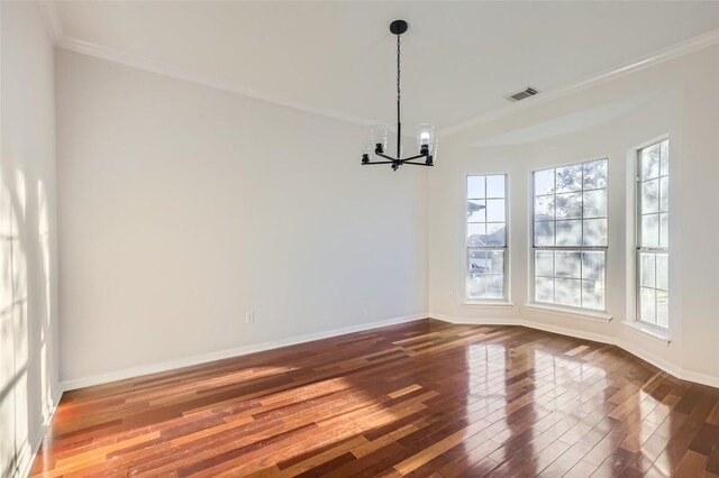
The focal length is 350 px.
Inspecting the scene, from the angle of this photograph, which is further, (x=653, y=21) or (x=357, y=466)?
(x=653, y=21)

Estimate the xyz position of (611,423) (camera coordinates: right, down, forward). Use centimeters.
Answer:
(172, 126, 240)

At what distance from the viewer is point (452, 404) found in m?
2.69

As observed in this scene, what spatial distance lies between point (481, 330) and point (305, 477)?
352 cm

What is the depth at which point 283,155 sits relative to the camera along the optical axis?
415 cm

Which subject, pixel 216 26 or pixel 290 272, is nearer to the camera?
pixel 216 26

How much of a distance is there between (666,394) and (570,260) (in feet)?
6.88

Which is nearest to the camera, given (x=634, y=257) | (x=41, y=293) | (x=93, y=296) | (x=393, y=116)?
(x=41, y=293)

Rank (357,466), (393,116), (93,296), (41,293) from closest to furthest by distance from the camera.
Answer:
1. (357,466)
2. (41,293)
3. (93,296)
4. (393,116)

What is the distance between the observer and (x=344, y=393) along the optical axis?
2900mm

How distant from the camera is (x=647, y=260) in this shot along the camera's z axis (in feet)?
12.5

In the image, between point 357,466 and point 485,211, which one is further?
point 485,211

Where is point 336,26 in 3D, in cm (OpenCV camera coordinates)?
(-18, -169, 279)

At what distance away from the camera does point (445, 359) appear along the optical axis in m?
3.67

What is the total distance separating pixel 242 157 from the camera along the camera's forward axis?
3.85m

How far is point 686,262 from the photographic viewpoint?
3.11 m

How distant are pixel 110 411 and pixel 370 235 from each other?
3319mm

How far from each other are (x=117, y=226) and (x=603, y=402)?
4.33 meters

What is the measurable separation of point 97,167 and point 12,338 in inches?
70.8

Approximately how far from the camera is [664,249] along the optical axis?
11.6 feet

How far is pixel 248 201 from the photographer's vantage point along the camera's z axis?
3896 millimetres

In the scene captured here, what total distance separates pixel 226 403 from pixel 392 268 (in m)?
2.98

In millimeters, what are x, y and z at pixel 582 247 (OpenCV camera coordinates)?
(2863, 108, 4516)
